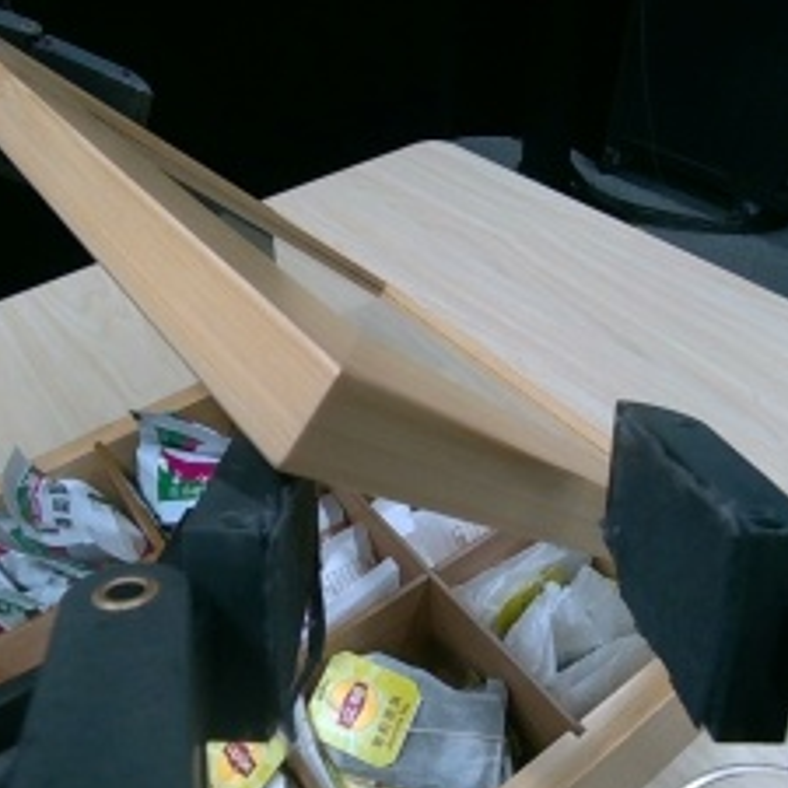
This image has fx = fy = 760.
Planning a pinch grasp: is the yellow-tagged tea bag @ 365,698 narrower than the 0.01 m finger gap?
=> No
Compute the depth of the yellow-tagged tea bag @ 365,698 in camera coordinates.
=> Maybe 24.1 cm.
